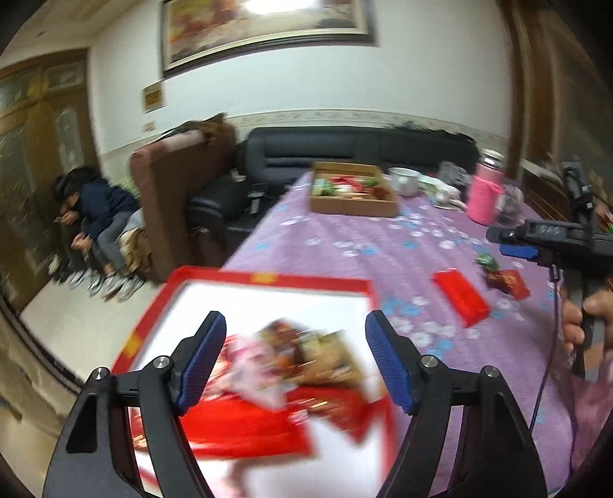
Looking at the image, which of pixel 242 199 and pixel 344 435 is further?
pixel 242 199

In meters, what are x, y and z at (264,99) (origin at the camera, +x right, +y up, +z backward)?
(-0.237, 1.193, -1.569)

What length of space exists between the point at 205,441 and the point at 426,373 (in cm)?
15.0

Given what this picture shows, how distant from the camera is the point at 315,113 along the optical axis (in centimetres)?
155.9

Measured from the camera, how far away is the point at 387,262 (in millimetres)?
354

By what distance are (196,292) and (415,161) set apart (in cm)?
156.0

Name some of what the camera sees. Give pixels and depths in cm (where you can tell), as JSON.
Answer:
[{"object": "red-rimmed tray", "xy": [268, 277], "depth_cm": 29.2}, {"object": "snack packets", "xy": [291, 357], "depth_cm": 17.7}, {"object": "framed painting", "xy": [264, 26]}]

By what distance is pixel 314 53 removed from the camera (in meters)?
1.284

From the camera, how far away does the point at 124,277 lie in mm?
1392

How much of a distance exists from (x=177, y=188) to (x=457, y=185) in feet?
4.358

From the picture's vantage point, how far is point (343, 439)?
14.3 cm

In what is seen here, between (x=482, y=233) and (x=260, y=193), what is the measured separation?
117.1 cm

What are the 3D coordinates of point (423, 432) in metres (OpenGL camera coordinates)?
(0.034, -0.048, -0.041)

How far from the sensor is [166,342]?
22.8 cm

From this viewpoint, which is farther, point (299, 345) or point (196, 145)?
point (196, 145)

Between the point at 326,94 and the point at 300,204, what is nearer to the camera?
the point at 300,204

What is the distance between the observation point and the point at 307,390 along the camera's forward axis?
6.66 inches

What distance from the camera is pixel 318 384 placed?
0.565 feet
